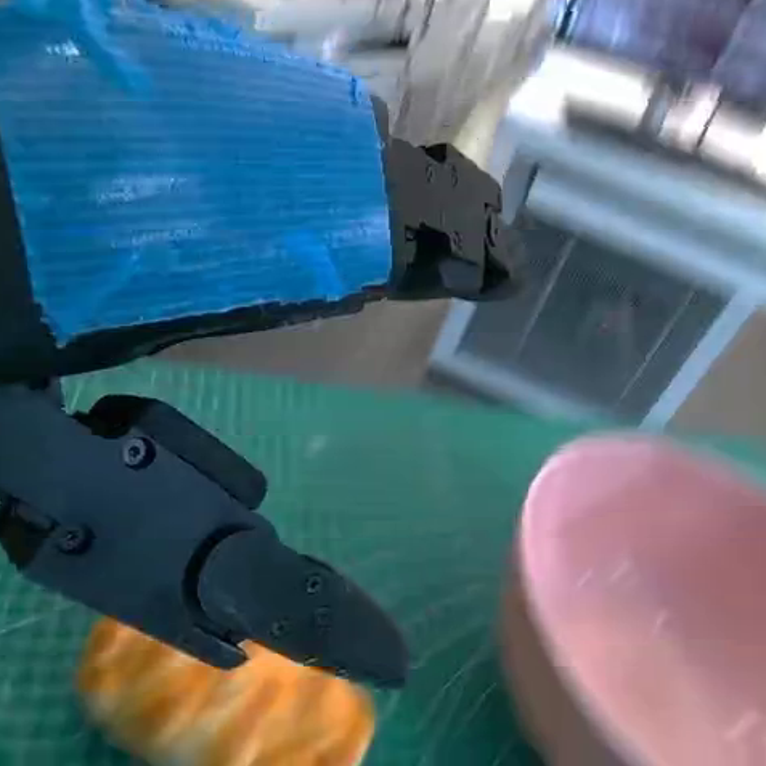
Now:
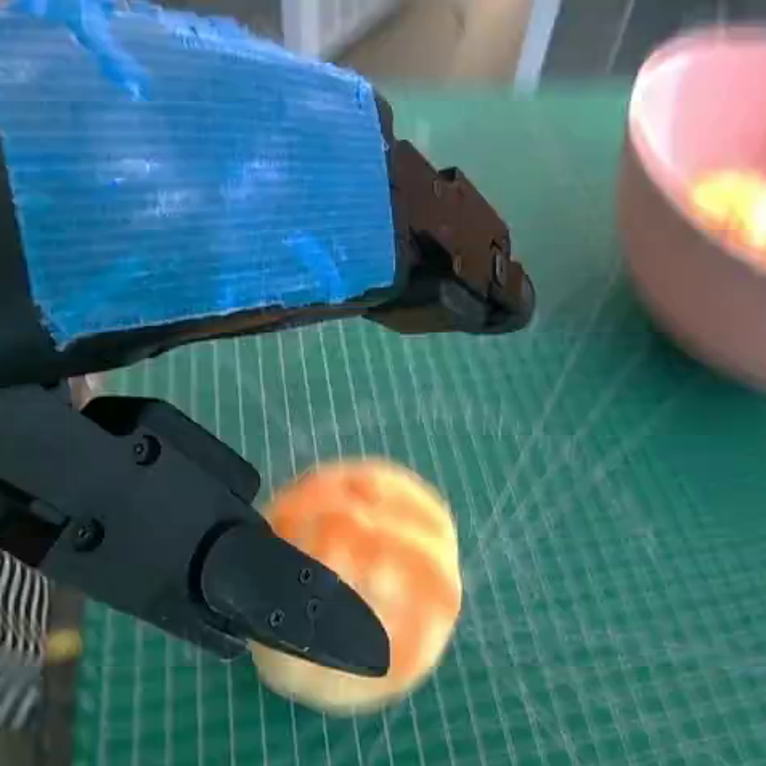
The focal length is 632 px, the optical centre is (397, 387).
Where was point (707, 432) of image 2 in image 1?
out of view
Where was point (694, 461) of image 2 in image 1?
out of view
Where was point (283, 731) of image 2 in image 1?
out of view
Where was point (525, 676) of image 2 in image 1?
out of view
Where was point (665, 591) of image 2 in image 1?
out of view
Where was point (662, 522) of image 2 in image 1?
out of view
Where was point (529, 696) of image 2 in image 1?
out of view
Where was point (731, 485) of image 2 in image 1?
out of view
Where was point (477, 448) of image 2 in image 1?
out of view
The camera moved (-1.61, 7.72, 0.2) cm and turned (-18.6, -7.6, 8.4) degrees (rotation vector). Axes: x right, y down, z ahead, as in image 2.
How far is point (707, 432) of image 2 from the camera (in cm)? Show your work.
Same point in image 1: out of view, so can't triangulate
Depth by eye ≈ 26.2 cm
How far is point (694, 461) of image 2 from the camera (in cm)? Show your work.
Same point in image 1: out of view, so can't triangulate
Depth by eye ≈ 25.4 cm
